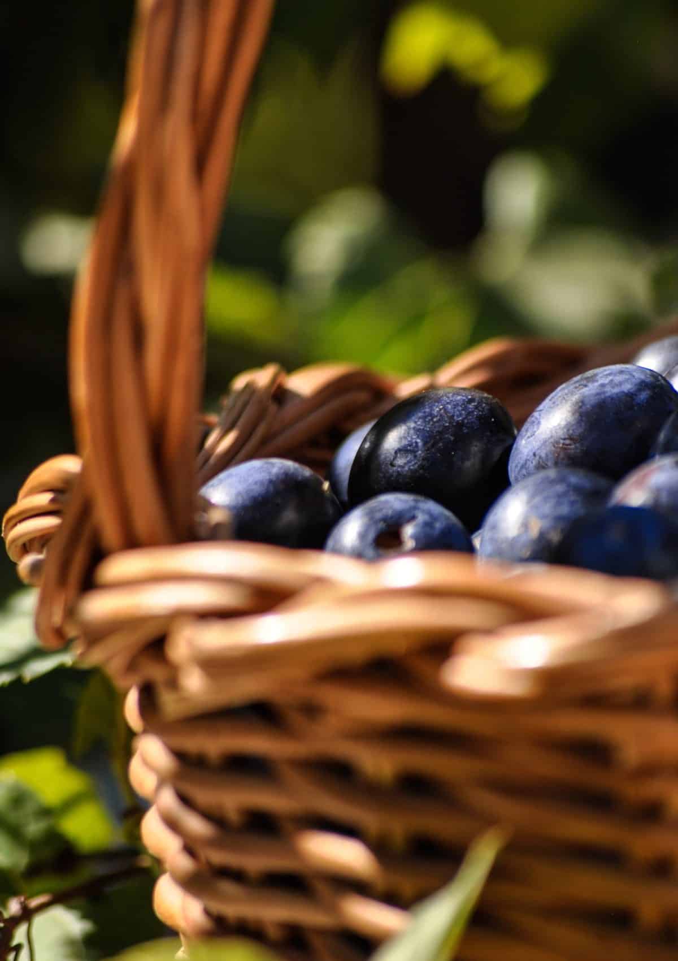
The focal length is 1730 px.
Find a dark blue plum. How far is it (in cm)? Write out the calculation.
Location: (439, 451)
Edges: (352, 466), (514, 437)
Span in pixels = √((514 - 352)² + (466 - 437)²) = 165 px
Actual span ≈ 3.8 cm
Distance = focal length × actual span / span in pixels = 1730 × 3.8 / 165 = 39.8 cm
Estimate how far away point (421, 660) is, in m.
0.331
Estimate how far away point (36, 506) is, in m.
0.372
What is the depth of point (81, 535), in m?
0.353
